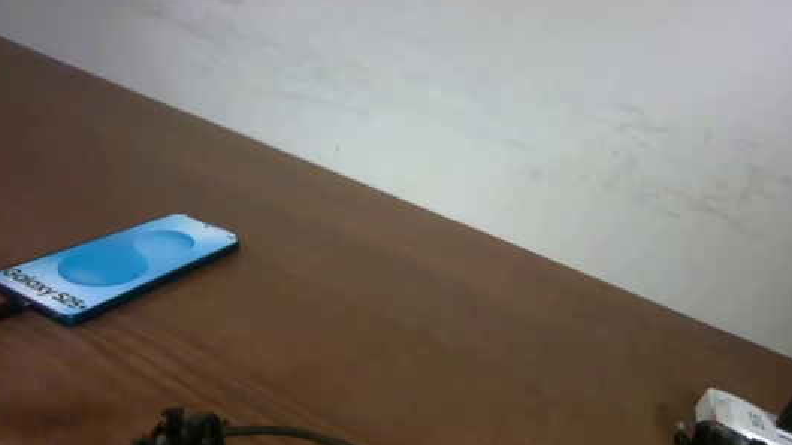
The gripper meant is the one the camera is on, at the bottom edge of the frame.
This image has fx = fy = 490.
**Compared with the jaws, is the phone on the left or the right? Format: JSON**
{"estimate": "left"}

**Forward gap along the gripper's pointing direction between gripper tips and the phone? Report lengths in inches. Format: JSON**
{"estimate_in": 9.0}

